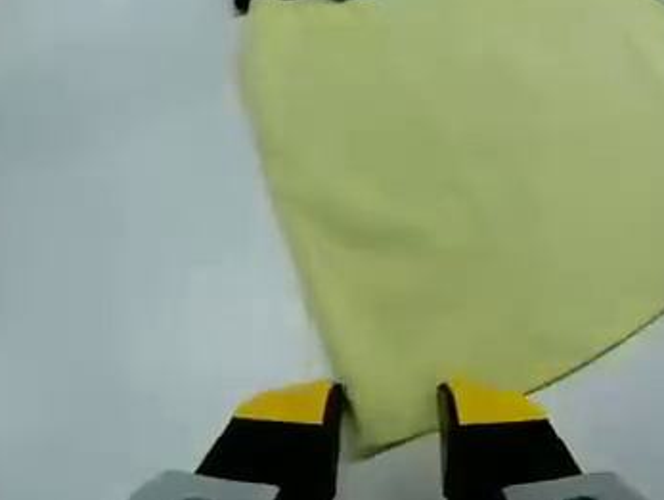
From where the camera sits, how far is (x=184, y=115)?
182mm

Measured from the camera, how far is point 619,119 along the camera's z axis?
164mm

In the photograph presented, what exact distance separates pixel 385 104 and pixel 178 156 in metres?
0.097

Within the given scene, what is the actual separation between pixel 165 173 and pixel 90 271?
55 mm

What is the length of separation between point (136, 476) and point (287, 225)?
11.3 centimetres

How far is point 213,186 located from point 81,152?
0.087m

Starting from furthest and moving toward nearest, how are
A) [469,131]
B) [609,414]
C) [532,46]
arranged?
1. [532,46]
2. [469,131]
3. [609,414]

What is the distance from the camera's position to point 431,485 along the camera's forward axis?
0.113 meters

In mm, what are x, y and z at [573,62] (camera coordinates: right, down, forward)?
(135, -105, 182)

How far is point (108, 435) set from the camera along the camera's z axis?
4.90 inches

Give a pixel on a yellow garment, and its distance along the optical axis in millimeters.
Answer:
(490,150), 160 millimeters

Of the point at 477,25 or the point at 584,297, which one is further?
the point at 477,25

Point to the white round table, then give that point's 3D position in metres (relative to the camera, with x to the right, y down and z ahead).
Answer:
(69, 227), at (-0.123, -0.007, 0.161)

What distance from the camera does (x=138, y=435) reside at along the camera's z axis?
12.5 cm

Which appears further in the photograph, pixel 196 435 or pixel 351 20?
pixel 351 20

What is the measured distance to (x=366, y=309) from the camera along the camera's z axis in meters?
0.138

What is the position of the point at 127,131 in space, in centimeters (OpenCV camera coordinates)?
(-10.6, -5.6, 18.1)

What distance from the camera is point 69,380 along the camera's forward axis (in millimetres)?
133

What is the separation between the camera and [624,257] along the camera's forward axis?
0.445ft
